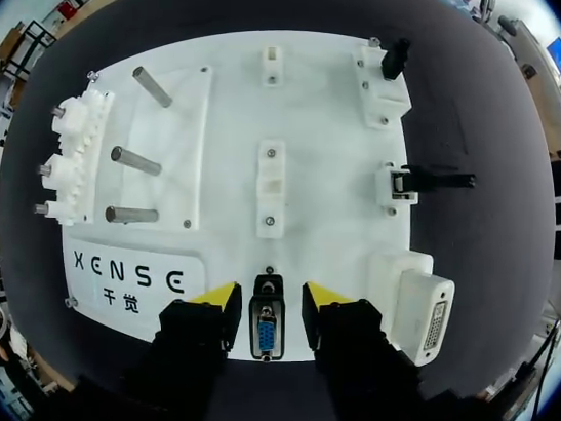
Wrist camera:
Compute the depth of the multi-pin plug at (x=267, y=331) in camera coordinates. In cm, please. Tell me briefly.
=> About 8.2 cm from the camera.
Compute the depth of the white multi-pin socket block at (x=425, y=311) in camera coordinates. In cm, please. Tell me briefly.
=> About 7.2 cm from the camera.
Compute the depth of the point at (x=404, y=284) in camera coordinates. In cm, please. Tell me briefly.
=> About 9.4 cm from the camera.
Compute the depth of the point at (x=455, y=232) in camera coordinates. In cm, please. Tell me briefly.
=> About 13.6 cm from the camera.
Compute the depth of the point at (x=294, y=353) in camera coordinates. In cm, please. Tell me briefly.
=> About 12.8 cm from the camera.
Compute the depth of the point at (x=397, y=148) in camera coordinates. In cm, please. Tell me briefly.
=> About 13.0 cm from the camera.
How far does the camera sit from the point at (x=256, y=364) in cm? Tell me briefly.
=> Roughly 13.0 cm from the viewpoint.
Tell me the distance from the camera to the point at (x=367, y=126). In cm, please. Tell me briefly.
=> Around 13.1 cm.
